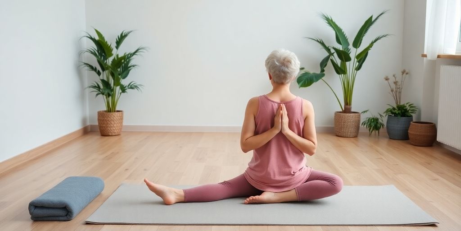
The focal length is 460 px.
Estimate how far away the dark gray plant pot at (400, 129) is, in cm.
462.5
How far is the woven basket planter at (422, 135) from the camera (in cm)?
427.3
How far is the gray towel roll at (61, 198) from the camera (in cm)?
235.5
